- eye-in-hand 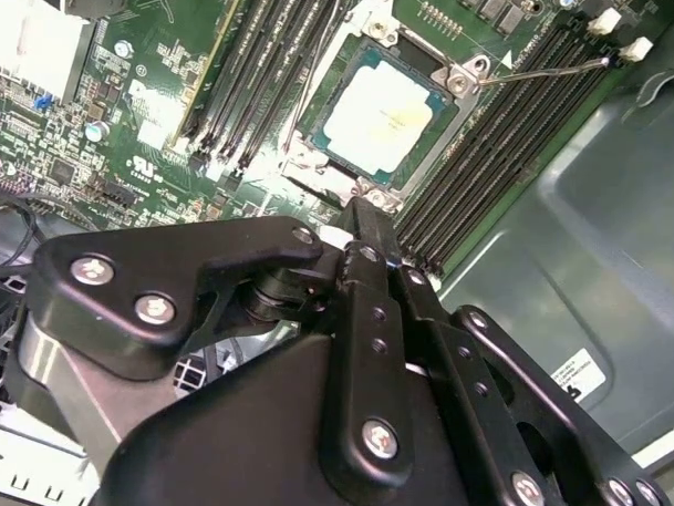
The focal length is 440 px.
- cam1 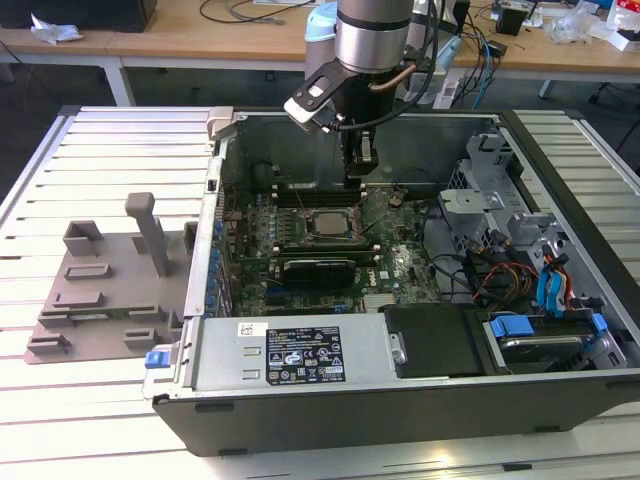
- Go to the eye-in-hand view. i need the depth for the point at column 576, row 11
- 18.5 centimeters
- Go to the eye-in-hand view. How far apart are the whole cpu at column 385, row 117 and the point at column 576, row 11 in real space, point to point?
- 9.2 centimeters
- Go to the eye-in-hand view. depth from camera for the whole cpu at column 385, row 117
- 21.5 centimeters
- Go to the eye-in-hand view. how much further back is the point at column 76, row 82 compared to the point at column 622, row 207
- 3.0 centimeters
